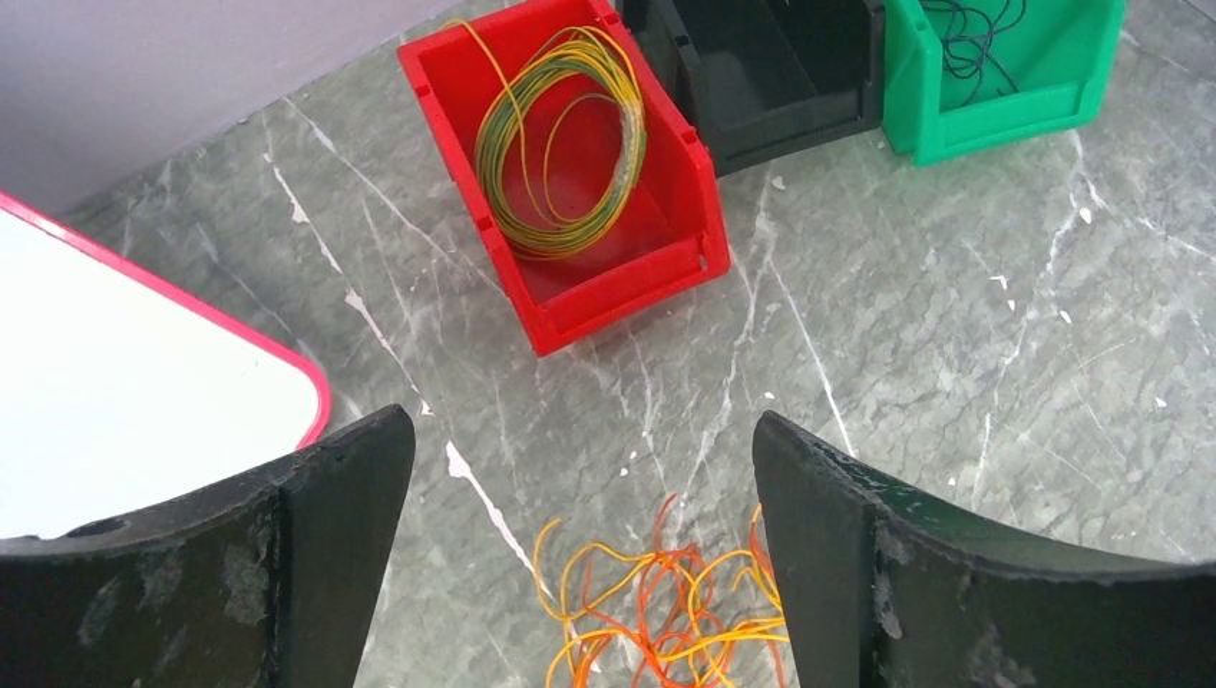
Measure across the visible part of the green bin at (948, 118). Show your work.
True size ≈ 12.8 cm
Opposite edges: (886, 82), (1106, 82)
Size in the image = 1106 − 886 = 220 px
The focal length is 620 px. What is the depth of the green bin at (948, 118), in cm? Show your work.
Distance from the camera = focal length × true size / size in the image = 620 × 12.8 / 220 = 36.1 cm
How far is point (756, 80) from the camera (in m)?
0.419
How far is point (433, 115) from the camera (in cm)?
32.0
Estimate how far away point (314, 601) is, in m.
0.099
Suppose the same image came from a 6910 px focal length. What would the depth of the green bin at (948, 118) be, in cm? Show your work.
Distance from the camera = focal length × true size / size in the image = 6910 × 12.8 / 220 = 402.0 cm
